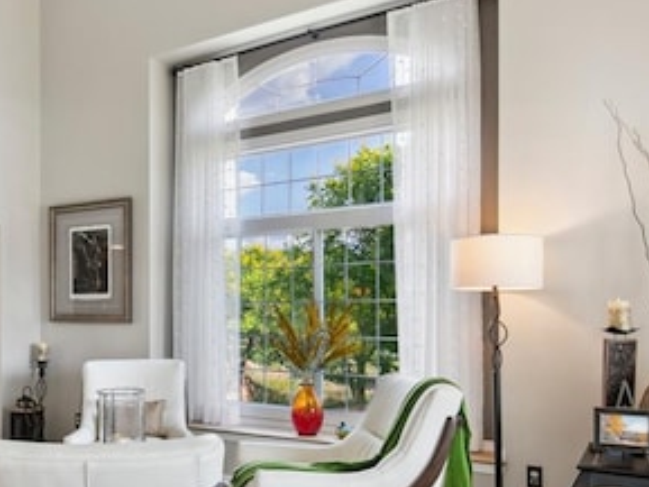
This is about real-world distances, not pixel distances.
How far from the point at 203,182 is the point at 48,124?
57.2 inches

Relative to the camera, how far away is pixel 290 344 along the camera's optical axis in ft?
14.6

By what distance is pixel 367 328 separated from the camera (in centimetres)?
451

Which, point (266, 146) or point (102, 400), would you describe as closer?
point (102, 400)

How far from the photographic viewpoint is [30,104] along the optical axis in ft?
17.0

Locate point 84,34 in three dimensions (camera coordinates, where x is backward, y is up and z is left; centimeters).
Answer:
(-520, 162, 187)

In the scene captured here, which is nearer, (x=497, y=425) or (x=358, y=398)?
(x=497, y=425)

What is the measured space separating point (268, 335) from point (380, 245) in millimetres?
997

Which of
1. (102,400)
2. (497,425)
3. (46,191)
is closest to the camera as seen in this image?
(102,400)

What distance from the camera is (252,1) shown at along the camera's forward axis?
4.73 meters

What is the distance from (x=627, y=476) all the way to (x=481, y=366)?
1.15m

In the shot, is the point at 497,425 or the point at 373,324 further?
the point at 373,324

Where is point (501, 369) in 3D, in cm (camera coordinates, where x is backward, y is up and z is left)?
(-385, -69, -91)

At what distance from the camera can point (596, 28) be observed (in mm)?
3881

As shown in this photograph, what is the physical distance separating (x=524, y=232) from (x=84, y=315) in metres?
3.08

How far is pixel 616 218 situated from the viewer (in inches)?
148

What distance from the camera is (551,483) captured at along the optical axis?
371 cm

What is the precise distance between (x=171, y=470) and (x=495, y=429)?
2418mm

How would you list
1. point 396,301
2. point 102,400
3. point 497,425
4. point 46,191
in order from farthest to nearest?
point 46,191 → point 396,301 → point 497,425 → point 102,400

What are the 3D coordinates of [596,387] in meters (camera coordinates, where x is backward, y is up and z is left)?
(-3.69, -0.74, -1.31)

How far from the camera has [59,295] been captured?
16.6 ft

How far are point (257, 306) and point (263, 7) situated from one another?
1995 millimetres

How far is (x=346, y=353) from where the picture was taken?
438cm
